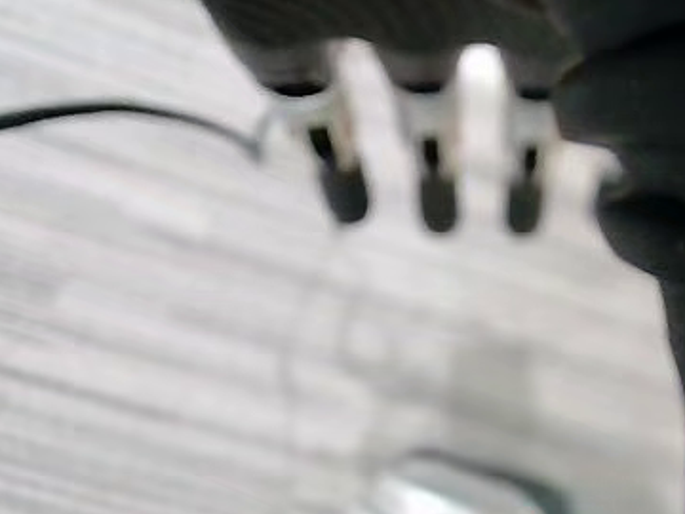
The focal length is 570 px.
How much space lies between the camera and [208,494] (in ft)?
1.825

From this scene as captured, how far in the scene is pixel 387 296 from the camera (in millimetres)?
610

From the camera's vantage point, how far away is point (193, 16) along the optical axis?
28.16 inches

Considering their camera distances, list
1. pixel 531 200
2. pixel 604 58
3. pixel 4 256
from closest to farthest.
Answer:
pixel 604 58 < pixel 531 200 < pixel 4 256

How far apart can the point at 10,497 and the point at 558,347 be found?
0.540m

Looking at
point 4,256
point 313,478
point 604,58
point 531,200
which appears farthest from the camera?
point 4,256

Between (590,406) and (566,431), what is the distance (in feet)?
0.128

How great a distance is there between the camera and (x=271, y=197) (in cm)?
64.7

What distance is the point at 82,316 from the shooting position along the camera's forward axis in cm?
61.3

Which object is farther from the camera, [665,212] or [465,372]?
[465,372]

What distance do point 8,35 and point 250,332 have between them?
397 mm

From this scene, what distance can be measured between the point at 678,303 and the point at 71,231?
64.8 cm

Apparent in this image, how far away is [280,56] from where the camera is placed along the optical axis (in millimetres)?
107

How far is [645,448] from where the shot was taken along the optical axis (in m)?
0.548

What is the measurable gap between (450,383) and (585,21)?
0.545m

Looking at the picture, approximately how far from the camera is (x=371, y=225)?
2.080 ft

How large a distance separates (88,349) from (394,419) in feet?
0.979

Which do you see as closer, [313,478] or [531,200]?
[531,200]

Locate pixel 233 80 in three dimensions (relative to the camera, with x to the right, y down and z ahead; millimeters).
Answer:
(-110, -183, 689)

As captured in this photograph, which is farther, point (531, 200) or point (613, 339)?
point (613, 339)

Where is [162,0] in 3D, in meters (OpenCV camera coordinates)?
(-0.184, -0.269, 0.721)

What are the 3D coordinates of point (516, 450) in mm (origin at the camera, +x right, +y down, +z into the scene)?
(177, 197, 554)

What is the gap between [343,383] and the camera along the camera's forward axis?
0.583 metres
